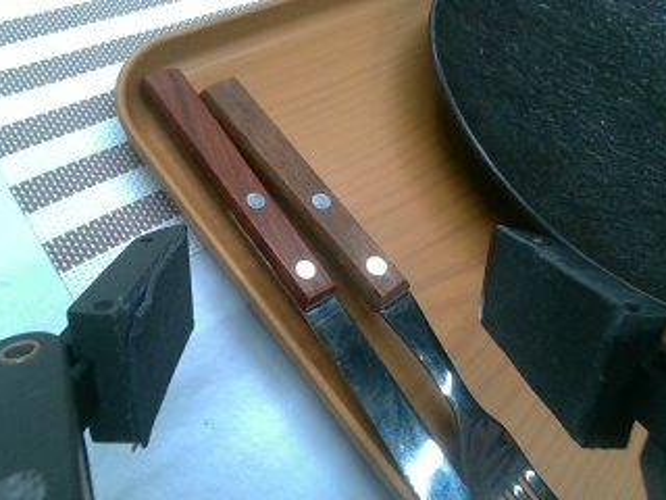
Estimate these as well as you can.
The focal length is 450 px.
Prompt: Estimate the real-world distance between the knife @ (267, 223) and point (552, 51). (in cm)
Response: Somewhere around 18.1 cm.

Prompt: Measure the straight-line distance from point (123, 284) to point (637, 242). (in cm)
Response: About 19.0 cm, straight-line.

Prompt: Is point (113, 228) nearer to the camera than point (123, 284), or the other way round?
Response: Point (123, 284) is nearer the lens.

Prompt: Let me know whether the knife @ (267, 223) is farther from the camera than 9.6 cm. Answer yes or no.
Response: yes

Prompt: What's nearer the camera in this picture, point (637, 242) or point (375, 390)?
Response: Pretty sure it's point (375, 390).

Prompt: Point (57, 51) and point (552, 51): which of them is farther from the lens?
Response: Point (552, 51).

